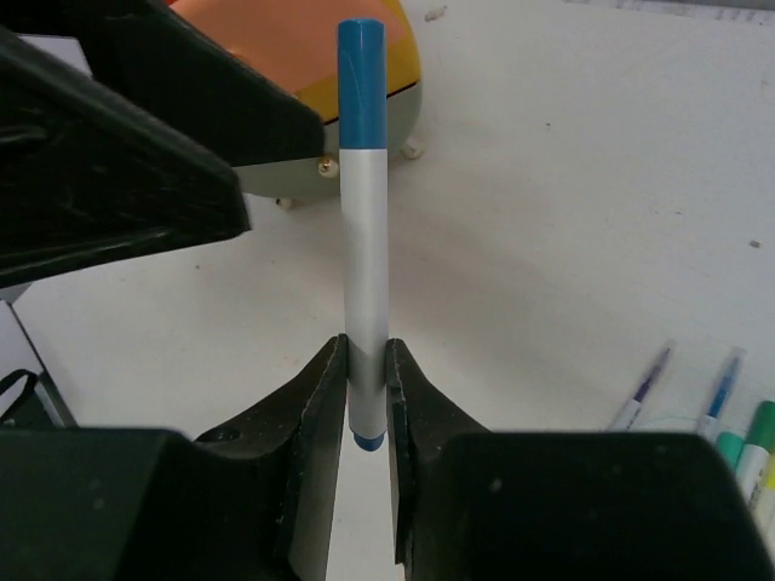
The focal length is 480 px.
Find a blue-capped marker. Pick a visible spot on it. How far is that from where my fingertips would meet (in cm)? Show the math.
Where the fingertips would meet: pixel (367, 350), depth: about 14.9 cm
Blue-capped marker: pixel (363, 230), depth: about 12.8 cm
Forward = object depth - fingertip depth = 12.8 - 14.9 = -2.1 cm
Right of the fingertips: about 0.0 cm
Down from the fingertips: about -3.5 cm
Distance = sqrt(forward^2 + right^2 + down^2) = sqrt((-2.1)^2 + 0.0^2 + (-3.5)^2) = 4.1 cm
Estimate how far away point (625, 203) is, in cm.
39.1
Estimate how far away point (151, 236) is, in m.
0.09
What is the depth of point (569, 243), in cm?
39.2
